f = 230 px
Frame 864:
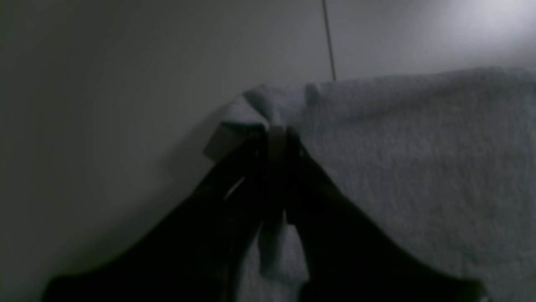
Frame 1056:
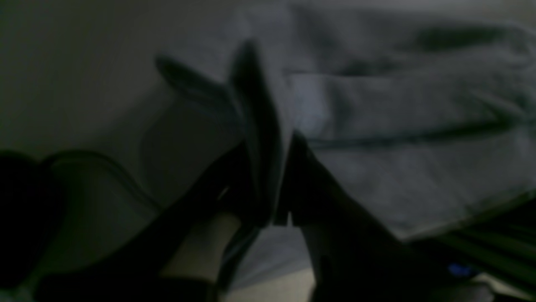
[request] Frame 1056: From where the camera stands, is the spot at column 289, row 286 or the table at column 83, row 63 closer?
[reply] the table at column 83, row 63
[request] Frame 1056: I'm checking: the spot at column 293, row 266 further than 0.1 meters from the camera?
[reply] yes
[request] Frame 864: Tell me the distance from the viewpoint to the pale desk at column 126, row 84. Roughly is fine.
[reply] about 0.11 meters
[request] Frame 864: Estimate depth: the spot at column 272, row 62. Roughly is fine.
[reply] about 0.12 meters
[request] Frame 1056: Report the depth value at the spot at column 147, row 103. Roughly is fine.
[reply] about 0.16 meters
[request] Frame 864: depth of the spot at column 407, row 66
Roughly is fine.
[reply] about 0.13 meters
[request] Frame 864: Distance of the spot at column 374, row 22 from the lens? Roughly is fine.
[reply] about 0.13 meters
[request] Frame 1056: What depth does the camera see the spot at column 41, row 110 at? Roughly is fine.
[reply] about 0.15 meters
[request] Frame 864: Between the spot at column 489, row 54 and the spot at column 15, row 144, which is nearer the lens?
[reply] the spot at column 15, row 144
